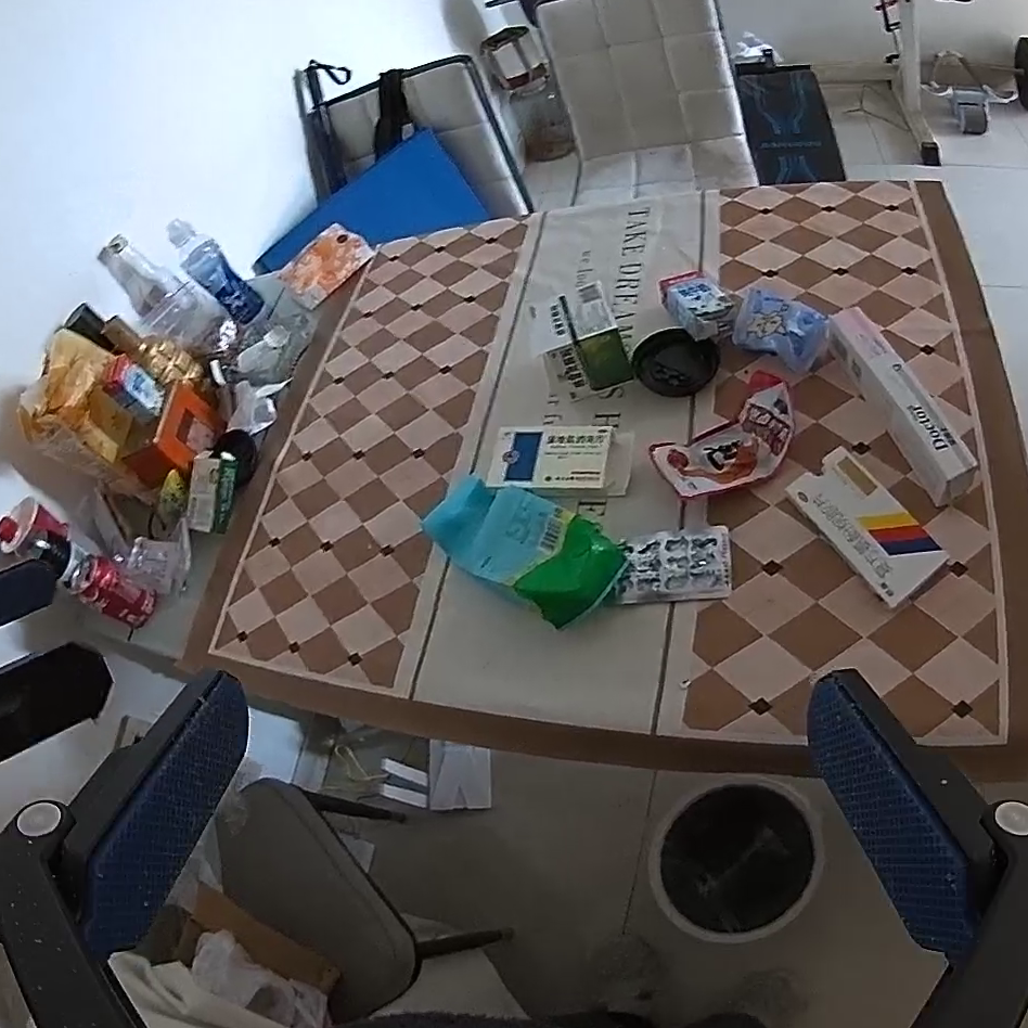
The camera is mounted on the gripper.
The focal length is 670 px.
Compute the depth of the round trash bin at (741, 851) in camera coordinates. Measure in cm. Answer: 86.4 cm
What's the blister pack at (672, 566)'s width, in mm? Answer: 61 mm
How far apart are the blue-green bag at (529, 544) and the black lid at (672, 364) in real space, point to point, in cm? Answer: 24.6 cm
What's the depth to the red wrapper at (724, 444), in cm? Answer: 60.2 cm
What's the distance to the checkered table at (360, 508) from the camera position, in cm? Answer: 73.1 cm
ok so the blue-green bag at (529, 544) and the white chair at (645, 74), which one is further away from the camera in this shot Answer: The white chair
